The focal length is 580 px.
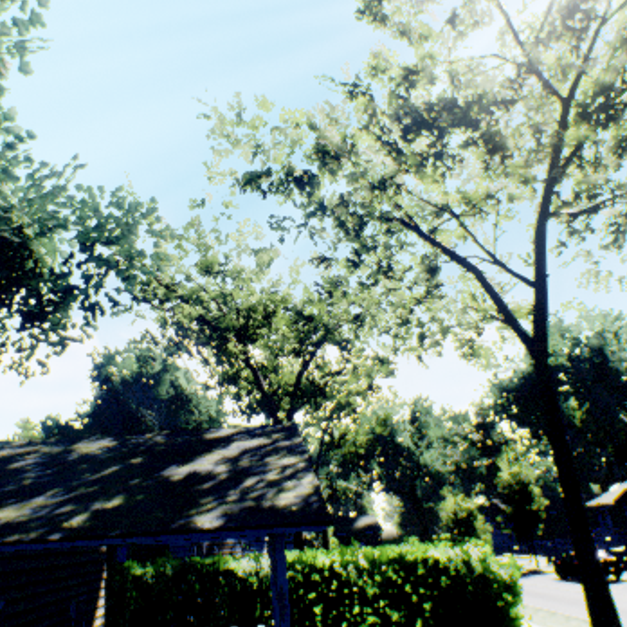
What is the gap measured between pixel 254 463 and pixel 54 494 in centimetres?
336

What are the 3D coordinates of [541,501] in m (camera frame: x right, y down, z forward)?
(17.88, 14.95, 49.33)

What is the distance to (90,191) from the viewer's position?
19714mm

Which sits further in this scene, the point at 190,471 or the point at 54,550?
the point at 54,550

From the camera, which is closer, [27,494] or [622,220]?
[27,494]

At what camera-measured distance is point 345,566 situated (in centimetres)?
1927

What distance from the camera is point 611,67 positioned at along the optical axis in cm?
2022

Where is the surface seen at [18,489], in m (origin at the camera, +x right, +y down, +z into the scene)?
(-4.94, 2.90, 9.28)

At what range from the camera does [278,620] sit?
769 centimetres

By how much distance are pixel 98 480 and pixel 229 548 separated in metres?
23.3

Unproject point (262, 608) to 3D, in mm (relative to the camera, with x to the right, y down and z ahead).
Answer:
(-1798, 9441, 19031)

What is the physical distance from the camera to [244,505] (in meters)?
8.24

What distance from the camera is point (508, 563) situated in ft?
63.0

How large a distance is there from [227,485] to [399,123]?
1653 cm

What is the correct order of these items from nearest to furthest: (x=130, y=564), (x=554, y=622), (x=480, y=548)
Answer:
(x=480, y=548)
(x=130, y=564)
(x=554, y=622)

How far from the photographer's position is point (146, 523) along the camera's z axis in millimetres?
7639

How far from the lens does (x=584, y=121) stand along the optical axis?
68.9ft

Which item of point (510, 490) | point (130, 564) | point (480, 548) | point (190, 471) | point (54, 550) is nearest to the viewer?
point (190, 471)

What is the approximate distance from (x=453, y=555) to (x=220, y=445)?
10136 mm

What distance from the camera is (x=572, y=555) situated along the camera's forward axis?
3840 centimetres

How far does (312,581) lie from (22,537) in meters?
13.8

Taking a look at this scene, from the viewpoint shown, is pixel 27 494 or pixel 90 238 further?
pixel 90 238

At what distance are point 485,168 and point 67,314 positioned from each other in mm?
16802
